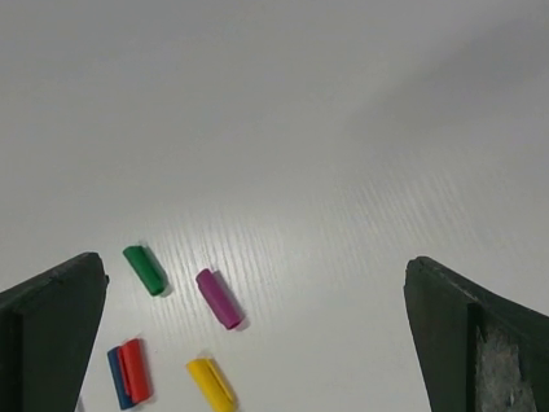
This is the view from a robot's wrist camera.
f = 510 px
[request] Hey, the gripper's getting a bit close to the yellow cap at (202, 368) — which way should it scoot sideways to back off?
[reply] right
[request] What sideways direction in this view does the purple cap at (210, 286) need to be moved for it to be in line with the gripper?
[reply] right
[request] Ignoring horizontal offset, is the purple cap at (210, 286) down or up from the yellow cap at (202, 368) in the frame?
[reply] up
